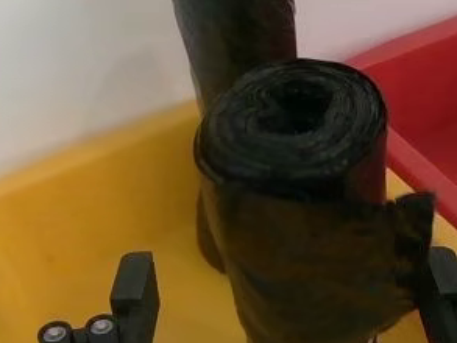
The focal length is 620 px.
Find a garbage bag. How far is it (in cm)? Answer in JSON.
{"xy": [298, 228], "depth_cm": 13.6}
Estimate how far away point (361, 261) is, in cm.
14.4
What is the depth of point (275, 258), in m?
0.144
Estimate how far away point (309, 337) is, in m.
0.165
